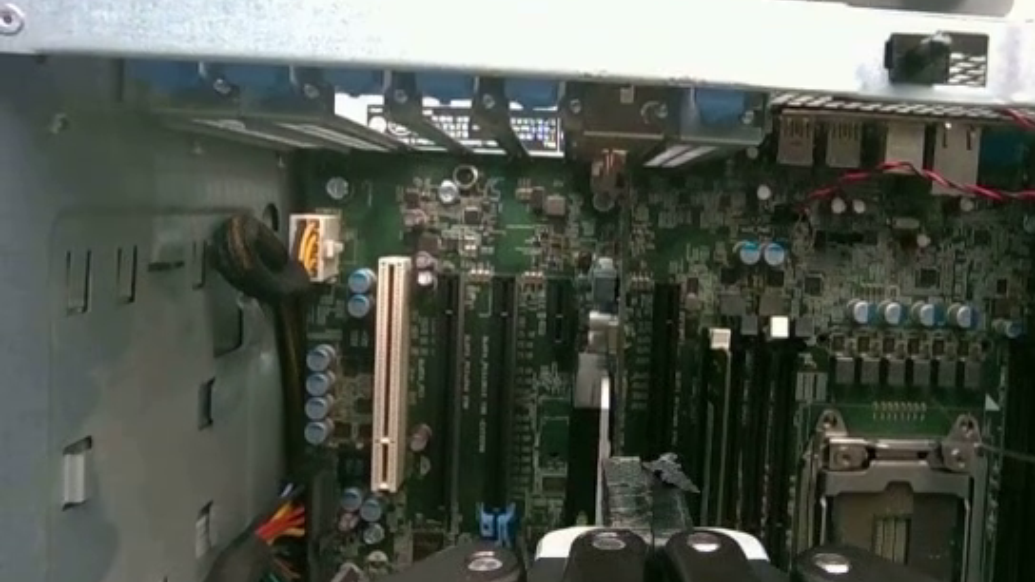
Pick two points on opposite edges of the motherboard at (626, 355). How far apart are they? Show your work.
Physical size ≈ 27.3 cm
Edge pixels: (307, 356), (1009, 354)
Apparent size = √((1009 - 307)² + (356 - 354)²) = 702 px
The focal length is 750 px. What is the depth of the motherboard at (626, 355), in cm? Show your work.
Distance = focal length × physical size / apparent size = 750 × 27.3 / 702 = 29.2 cm
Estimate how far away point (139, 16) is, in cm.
13.0
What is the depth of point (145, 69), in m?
0.162
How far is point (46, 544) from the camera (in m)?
0.156
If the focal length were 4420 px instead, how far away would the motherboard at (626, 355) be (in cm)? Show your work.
Distance = focal length × physical size / apparent size = 4420 × 27.3 / 702 = 171.9 cm
